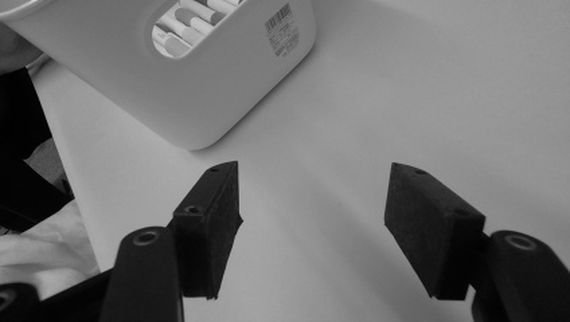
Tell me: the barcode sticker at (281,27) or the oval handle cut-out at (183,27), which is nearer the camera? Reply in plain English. The barcode sticker is nearer the lens.
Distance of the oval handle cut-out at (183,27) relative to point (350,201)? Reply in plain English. My estimate is 0.266 m.
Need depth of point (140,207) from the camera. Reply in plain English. 0.250 m, roughly.
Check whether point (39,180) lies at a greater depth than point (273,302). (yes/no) Yes.
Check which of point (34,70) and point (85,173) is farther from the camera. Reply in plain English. Point (34,70) is the farther one.
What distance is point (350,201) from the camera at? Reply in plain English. About 0.193 m from the camera.
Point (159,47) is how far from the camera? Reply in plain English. Approximately 0.321 m.
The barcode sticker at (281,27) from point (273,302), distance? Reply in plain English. About 0.191 m apart.
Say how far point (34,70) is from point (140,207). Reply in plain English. Somewhere around 0.366 m.
